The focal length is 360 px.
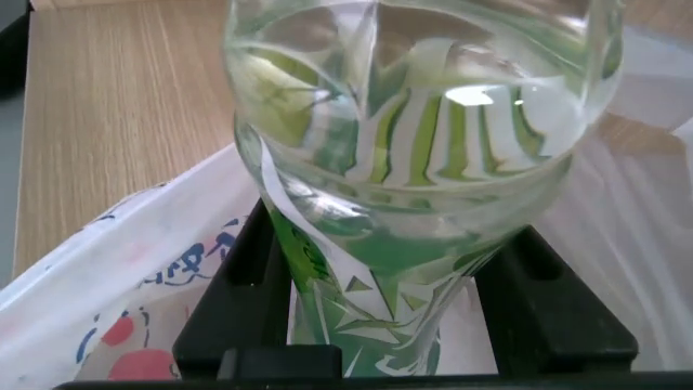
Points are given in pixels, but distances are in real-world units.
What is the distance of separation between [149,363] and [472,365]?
19.5 centimetres

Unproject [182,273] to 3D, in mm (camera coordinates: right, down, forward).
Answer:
(-103, 50, 224)

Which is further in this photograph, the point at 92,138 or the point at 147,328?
the point at 92,138

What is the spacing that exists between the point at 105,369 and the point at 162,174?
0.494 ft

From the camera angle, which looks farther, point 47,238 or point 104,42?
point 104,42

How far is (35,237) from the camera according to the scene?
0.839 feet

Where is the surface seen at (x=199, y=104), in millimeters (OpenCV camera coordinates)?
(-145, -90, 354)

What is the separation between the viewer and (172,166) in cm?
30.5

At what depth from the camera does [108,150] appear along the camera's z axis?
310 millimetres

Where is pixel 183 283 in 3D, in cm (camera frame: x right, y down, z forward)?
(-10.3, 5.7, 22.7)

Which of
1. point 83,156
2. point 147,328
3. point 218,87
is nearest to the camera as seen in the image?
point 147,328

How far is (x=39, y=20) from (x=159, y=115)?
243 mm

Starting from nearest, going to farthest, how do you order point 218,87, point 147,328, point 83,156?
point 147,328
point 83,156
point 218,87

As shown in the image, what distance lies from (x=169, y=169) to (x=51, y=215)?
0.291ft

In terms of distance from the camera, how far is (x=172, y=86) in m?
0.369

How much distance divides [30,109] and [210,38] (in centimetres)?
19.6

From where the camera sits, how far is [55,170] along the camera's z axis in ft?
0.962

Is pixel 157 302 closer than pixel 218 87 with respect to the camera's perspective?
Yes

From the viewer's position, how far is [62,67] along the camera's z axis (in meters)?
0.373

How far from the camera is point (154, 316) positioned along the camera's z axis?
223 mm

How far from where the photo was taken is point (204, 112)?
348 mm

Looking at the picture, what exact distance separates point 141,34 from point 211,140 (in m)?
0.210

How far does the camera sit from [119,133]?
12.71 inches
